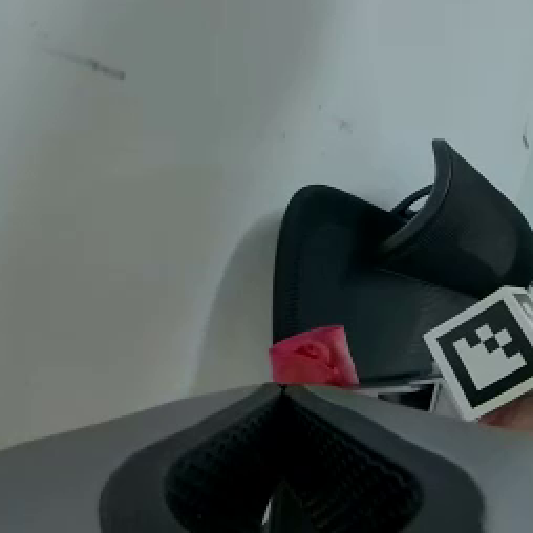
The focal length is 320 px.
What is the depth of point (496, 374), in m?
0.162
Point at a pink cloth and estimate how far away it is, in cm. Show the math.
Position in the image: (315, 355)
Edge pixels: (271, 368), (350, 355)
Apparent size = √((350 − 271)² + (368 − 355)²) = 80 px
True size ≈ 7.0 cm
Distance from the camera = focal length × true size / apparent size = 320 × 7.0 / 80 = 28.0 cm
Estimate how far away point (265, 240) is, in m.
0.352
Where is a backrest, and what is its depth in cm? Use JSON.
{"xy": [471, 244], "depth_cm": 40.4}
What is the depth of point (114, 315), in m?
0.271
